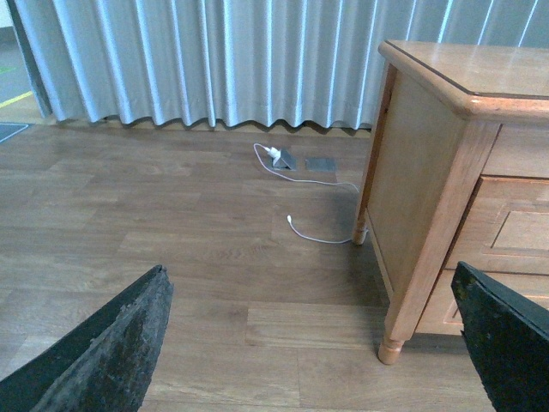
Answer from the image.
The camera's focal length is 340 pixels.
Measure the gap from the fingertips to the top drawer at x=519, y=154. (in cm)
40.6 centimetres
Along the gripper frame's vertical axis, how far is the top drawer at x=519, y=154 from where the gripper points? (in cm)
6.9 centimetres down
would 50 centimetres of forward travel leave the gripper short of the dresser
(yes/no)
No
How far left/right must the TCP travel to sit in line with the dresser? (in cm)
21.5 centimetres to the right
